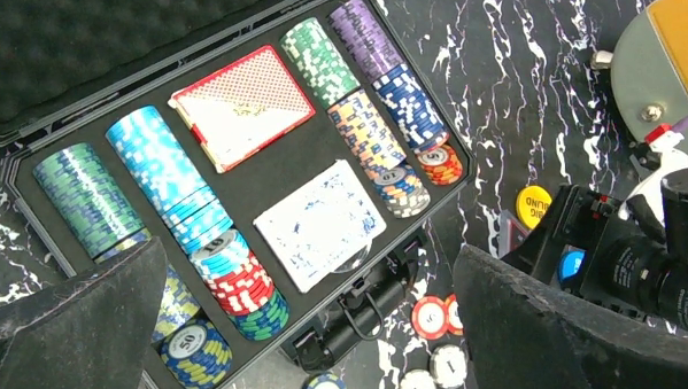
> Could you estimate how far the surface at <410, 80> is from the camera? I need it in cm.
42.7 cm
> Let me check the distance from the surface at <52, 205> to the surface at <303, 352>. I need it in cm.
20.8 cm
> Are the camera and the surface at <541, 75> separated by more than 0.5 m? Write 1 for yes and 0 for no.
1
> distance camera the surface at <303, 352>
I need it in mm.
382 mm
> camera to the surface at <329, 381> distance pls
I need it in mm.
417 mm
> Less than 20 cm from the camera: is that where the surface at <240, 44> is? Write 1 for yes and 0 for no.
0
